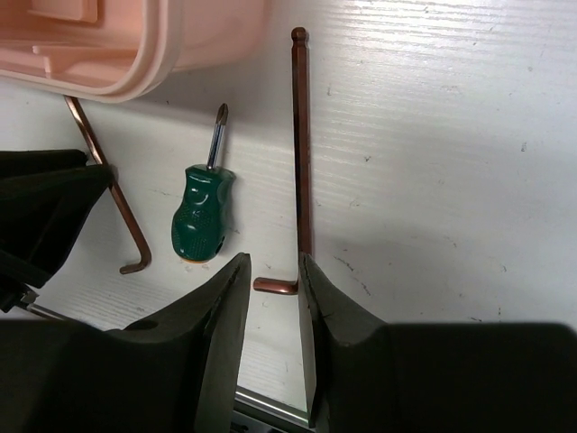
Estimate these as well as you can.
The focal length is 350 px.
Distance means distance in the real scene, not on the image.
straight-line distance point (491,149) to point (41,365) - 7.6 inches
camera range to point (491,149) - 6.8 inches
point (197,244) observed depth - 8.5 inches
